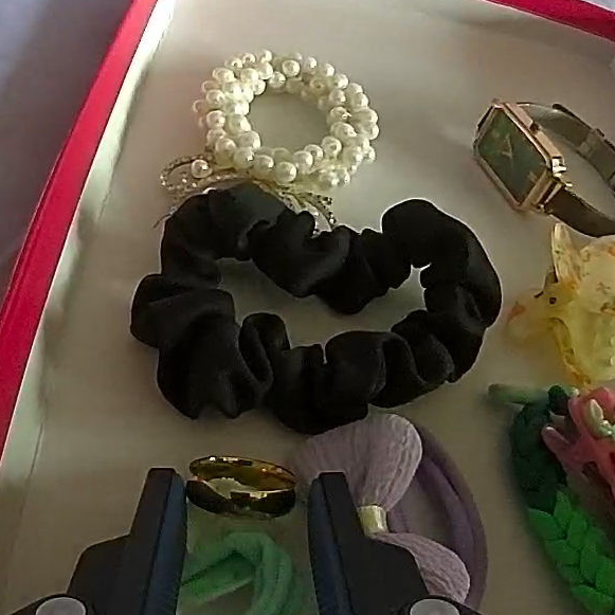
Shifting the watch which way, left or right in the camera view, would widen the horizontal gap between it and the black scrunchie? right
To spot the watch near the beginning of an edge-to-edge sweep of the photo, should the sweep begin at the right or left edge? right
